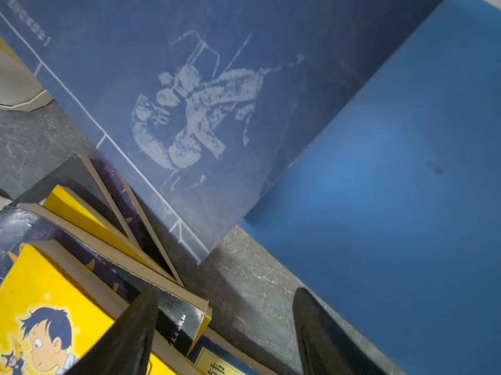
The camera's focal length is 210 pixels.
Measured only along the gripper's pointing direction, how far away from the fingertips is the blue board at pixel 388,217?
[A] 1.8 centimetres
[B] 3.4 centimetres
[B] 3.4 centimetres
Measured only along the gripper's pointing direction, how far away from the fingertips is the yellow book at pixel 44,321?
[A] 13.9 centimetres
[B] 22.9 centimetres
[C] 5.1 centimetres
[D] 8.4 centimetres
[C] 5.1 centimetres
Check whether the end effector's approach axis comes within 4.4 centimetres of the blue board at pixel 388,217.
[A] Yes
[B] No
[B] No
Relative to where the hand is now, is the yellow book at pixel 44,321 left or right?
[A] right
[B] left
[B] left
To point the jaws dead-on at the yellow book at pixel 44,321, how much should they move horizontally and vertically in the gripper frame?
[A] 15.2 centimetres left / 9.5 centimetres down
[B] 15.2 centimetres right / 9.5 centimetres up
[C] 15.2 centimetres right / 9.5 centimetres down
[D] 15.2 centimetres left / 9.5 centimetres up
[A] 15.2 centimetres left / 9.5 centimetres down
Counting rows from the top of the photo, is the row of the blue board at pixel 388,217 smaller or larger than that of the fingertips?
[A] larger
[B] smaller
[B] smaller
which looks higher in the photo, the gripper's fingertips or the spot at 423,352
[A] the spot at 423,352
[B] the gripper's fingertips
[B] the gripper's fingertips
